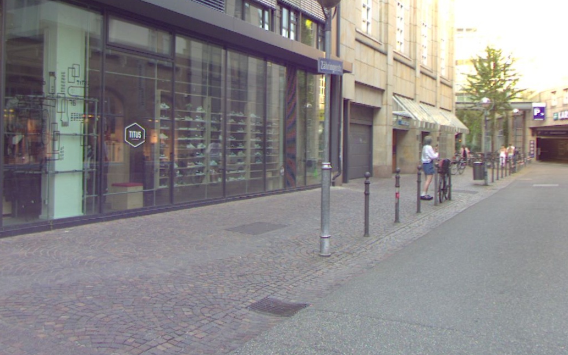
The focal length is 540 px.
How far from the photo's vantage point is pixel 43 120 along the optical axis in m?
9.06

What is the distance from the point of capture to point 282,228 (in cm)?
933

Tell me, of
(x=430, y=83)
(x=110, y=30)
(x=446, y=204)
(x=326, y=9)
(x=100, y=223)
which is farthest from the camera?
(x=430, y=83)

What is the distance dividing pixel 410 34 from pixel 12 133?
24768 mm

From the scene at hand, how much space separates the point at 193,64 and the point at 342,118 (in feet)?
34.8

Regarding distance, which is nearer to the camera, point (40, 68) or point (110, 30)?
point (40, 68)

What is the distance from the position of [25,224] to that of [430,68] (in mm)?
30031

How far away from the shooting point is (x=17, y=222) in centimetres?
800

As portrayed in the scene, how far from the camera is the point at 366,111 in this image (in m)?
25.1

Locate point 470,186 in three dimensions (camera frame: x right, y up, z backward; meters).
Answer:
(6.47, -0.26, -19.89)

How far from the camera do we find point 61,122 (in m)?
9.19

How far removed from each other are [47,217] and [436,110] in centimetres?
2810

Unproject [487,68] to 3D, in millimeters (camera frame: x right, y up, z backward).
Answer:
(14758, 7686, -40918)

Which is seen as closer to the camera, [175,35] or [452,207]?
[175,35]

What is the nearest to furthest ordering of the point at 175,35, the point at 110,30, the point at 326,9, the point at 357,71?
the point at 326,9
the point at 110,30
the point at 175,35
the point at 357,71

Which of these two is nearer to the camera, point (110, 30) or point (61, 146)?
point (61, 146)

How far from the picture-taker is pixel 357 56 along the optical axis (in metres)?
22.0

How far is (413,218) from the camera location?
444 inches

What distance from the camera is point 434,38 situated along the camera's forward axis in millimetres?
34444

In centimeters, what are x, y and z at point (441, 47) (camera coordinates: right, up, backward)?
(1068, 859, -3783)

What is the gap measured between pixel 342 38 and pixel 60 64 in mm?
13067

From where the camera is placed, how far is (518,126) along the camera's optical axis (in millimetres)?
57861

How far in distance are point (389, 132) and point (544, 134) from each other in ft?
105
